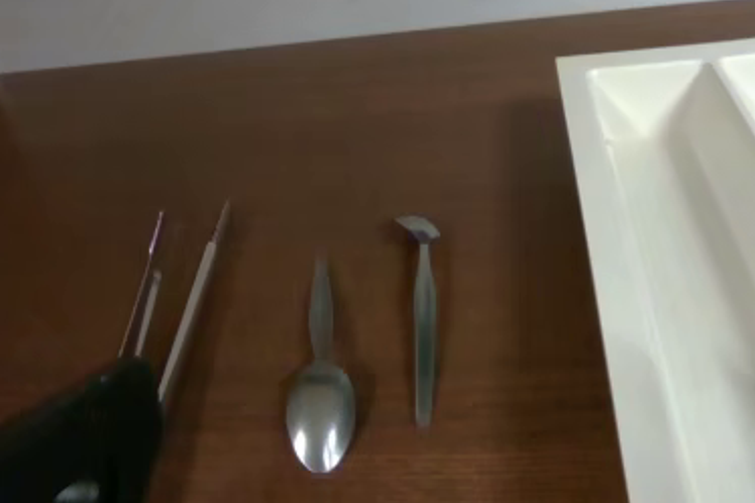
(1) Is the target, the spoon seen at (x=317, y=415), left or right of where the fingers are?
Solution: left
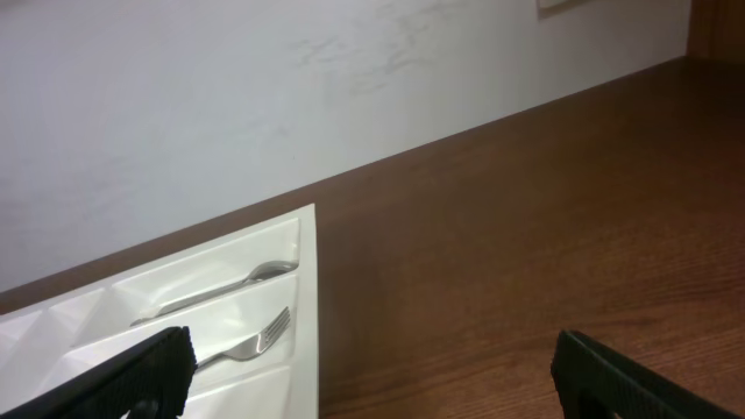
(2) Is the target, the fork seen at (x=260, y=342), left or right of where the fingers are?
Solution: left
